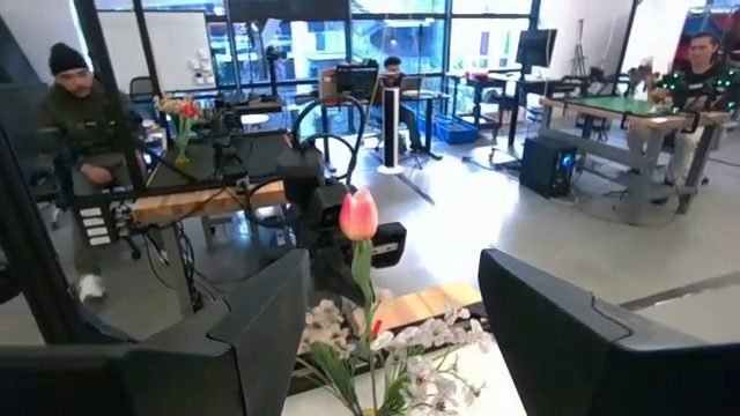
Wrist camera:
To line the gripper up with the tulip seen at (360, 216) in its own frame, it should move 18 millimeters left and 76 millimeters down.
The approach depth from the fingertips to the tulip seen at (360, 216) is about 221 millimeters.
